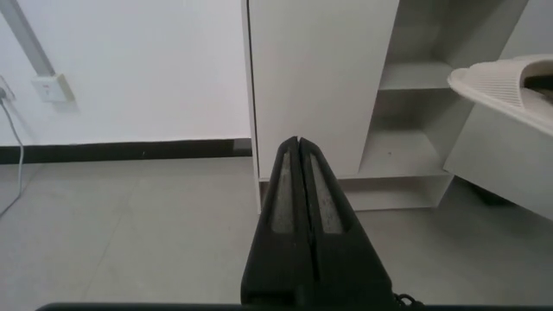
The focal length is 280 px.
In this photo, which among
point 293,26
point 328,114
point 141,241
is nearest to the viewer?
point 293,26

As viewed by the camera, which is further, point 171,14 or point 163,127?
point 163,127

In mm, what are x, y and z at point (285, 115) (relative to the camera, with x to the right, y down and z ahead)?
(17, -73, 458)

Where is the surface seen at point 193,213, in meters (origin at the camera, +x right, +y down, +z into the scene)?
(-0.182, 0.120, 0.624)

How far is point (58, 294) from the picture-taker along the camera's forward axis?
0.493 meters

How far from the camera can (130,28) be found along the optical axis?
0.561 metres

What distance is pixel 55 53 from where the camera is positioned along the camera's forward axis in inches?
22.83

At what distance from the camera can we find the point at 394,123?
0.665 meters

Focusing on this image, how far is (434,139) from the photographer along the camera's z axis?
59.3cm

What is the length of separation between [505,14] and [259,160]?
1.433 feet

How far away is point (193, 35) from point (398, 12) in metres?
0.416

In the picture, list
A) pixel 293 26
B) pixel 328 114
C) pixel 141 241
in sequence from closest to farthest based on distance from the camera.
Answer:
pixel 293 26 < pixel 328 114 < pixel 141 241

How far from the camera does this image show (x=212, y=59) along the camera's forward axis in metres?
0.605

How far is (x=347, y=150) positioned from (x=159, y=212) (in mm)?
429

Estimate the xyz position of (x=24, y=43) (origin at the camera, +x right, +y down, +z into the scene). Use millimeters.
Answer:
(-499, -233, 555)

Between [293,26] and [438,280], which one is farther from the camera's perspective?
[438,280]

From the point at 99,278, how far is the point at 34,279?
4.70 inches

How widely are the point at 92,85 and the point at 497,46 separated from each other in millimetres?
774

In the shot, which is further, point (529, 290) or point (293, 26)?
point (529, 290)

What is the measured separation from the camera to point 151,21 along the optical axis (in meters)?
0.555

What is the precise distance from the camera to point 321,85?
429 millimetres

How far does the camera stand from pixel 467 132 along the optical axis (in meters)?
0.495

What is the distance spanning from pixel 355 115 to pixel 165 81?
0.425m
